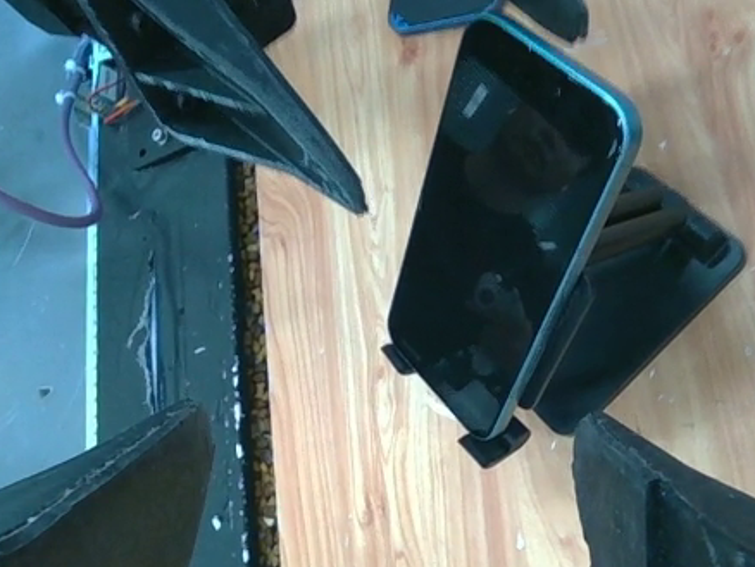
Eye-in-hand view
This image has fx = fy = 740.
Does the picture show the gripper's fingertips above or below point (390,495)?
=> Above.
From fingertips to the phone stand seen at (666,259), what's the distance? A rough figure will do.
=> Roughly 22 cm.
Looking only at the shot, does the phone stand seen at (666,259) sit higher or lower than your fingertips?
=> Higher.
